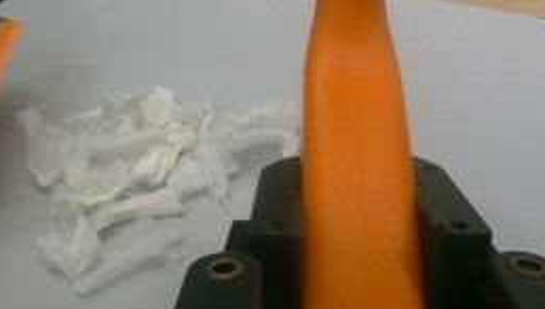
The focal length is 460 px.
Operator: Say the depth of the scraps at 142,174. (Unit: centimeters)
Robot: 27.5
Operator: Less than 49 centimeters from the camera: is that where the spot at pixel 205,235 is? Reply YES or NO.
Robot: YES
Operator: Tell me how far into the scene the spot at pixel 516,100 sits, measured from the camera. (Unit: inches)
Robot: 11.2
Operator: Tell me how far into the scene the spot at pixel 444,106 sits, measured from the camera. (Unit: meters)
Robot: 0.291
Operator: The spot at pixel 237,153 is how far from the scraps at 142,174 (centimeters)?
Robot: 5.8
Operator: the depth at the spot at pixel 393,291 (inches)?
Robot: 3.0
